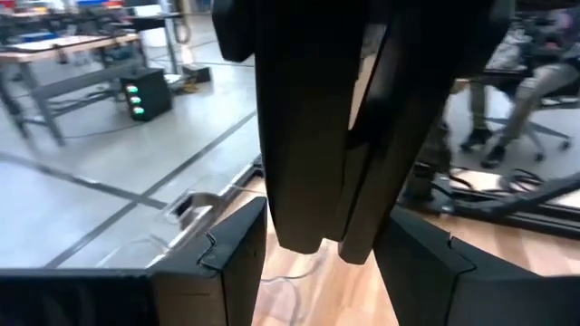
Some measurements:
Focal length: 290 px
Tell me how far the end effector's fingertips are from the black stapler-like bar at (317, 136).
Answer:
Around 2.0 in.
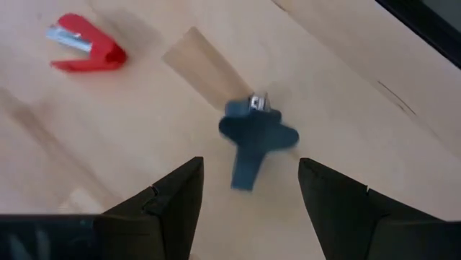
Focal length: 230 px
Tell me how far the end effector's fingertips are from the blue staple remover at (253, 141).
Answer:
Around 0.7 in.
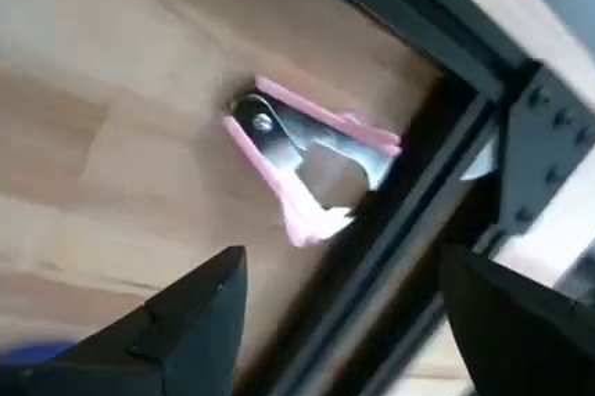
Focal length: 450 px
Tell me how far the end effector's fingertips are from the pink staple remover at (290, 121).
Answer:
Around 2.0 in.
